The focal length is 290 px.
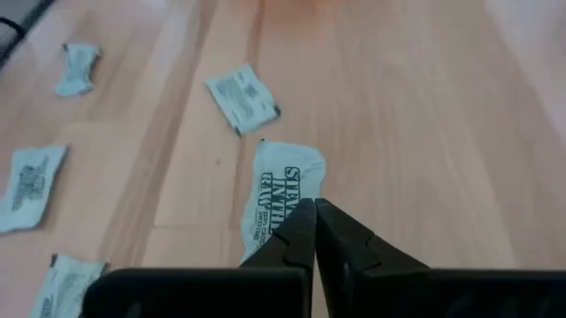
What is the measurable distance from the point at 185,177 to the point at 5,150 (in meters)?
0.140

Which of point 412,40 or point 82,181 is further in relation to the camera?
point 412,40

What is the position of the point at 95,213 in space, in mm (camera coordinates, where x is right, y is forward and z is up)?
(-114, 170, -31)

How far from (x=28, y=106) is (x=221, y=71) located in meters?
0.154

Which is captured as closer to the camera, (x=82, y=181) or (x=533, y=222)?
(x=533, y=222)

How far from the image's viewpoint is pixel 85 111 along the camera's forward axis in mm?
214

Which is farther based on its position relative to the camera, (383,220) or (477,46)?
(477,46)

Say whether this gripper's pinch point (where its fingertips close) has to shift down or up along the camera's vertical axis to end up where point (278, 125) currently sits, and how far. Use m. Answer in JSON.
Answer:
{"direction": "up", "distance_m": 0.042}

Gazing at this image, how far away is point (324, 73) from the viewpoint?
21.2cm

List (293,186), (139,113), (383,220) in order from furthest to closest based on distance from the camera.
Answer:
1. (139,113)
2. (383,220)
3. (293,186)

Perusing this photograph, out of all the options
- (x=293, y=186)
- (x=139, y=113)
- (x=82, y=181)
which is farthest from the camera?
(x=139, y=113)

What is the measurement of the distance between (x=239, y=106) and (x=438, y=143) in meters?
0.131

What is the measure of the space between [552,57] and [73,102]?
1.157 ft

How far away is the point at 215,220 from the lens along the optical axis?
0.161 metres

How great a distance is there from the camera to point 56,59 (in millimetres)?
252

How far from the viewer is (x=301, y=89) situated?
206 mm

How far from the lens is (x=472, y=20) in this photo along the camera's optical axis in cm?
22.7

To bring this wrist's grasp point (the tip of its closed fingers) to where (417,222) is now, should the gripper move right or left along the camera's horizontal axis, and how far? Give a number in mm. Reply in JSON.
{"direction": "right", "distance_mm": 59}

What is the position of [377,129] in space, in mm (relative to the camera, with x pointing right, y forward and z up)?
(59, 182, 20)

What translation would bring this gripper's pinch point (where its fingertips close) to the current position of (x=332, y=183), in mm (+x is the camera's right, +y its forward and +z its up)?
(17, 57, 6)

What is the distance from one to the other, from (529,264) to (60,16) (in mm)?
425

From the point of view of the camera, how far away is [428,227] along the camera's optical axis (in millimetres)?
148

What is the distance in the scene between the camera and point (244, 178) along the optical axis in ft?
0.566

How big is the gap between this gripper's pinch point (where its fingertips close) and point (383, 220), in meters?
0.061

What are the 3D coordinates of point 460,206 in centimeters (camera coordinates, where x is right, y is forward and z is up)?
(9.4, 15.2, -2.4)

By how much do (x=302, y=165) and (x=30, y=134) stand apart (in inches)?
8.25

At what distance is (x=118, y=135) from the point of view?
0.199 metres
